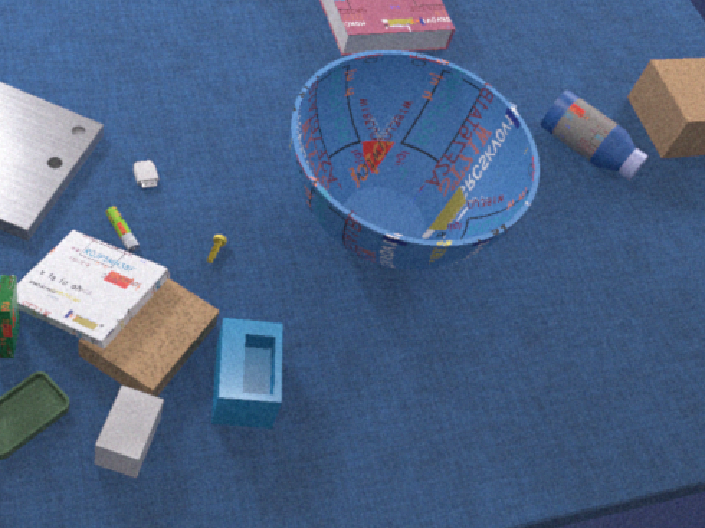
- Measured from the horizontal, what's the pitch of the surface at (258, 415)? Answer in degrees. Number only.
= 90
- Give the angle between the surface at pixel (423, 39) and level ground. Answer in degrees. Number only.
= 88
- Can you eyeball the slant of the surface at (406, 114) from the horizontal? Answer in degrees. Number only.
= 61
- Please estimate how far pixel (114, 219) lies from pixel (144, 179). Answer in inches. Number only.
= 2.1
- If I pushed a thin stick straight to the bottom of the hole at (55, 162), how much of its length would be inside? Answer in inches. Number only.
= 0.4
